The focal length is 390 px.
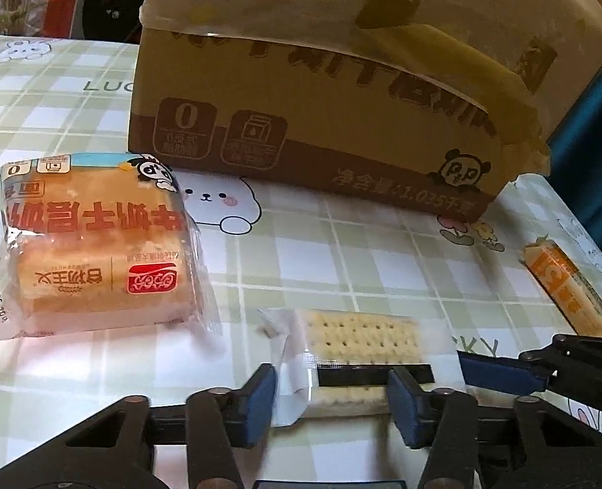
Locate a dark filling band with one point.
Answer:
(356, 375)

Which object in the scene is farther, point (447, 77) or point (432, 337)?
point (447, 77)

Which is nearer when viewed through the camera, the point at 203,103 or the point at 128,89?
the point at 203,103

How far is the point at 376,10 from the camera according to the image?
0.586ft

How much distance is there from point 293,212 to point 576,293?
24.5 cm

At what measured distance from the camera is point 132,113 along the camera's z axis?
20.9 cm

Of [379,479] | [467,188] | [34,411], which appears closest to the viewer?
[34,411]

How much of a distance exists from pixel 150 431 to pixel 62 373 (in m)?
0.08

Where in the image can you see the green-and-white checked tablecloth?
(80, 399)

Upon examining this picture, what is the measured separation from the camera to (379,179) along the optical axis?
0.27 meters

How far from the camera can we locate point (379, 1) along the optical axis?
175 mm

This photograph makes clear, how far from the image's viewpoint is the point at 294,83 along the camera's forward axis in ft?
0.69

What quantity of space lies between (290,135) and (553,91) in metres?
0.19

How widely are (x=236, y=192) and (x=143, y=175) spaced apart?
8.4 centimetres

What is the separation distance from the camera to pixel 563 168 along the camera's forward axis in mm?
592

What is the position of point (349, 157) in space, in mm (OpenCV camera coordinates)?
(32, -59, 256)

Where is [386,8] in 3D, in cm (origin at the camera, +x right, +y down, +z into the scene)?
(4.3, -13.0, 17.8)

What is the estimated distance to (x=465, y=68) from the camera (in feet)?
0.68

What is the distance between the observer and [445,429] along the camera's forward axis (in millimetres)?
77
